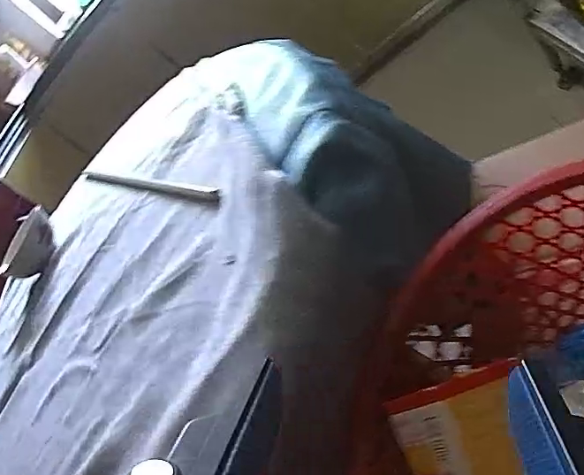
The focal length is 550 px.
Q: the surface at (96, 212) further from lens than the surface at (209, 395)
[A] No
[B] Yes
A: [B] Yes
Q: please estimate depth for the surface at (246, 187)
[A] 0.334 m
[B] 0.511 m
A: [A] 0.334 m
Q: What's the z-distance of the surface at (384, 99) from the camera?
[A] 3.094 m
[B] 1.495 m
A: [B] 1.495 m
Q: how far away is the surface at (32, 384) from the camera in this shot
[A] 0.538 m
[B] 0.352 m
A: [A] 0.538 m
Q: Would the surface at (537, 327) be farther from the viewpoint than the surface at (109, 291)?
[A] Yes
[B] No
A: [B] No
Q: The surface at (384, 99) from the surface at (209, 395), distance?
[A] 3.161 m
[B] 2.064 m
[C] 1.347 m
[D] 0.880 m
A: [C] 1.347 m
